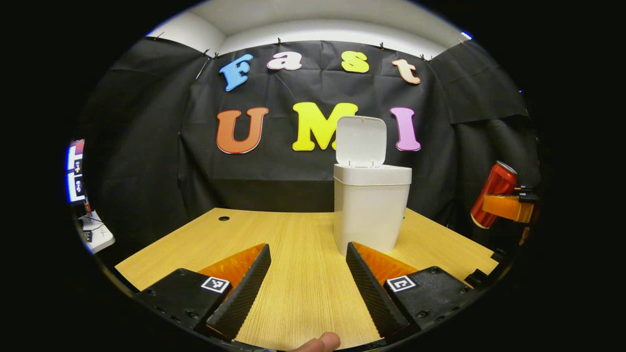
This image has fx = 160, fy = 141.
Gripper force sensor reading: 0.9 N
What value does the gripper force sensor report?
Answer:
The gripper force sensor reports 0.9 N.
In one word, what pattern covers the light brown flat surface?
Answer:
Woodgrain
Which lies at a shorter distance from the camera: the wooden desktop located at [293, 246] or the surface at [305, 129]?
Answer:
The wooden desktop located at [293, 246]
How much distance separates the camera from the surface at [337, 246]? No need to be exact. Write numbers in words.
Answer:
Forty-one centimetres
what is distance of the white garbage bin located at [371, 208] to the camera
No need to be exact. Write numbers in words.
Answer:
Thirty-four centimetres
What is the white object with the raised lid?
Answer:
It is a small waste bin.
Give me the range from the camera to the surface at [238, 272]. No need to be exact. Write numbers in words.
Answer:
Nine centimetres
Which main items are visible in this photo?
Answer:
Colourful letters, bin, desk, red can, gripper jaws
